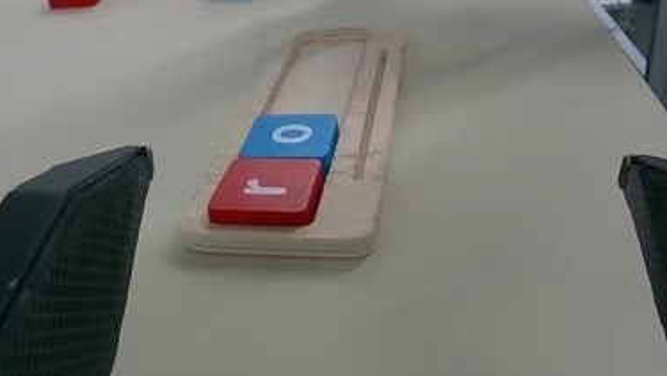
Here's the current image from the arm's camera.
**Which one is more in the foreground, the pale wooden tray or the blue block located at (280, 136)? Use a full sentence.**
Of the blue block located at (280, 136) and the pale wooden tray, the one nearer the lens is the blue block.

**depth of the red block located at (264, 191)
(Unit: mm) Use a full sentence.**
From where the picture was taken, the red block located at (264, 191) is about 201 mm away.

**How wide is the red block located at (264, 191), for grasping purposes in mm? Use a full sentence.**
From the image, the width of the red block located at (264, 191) is estimated at 31 mm.

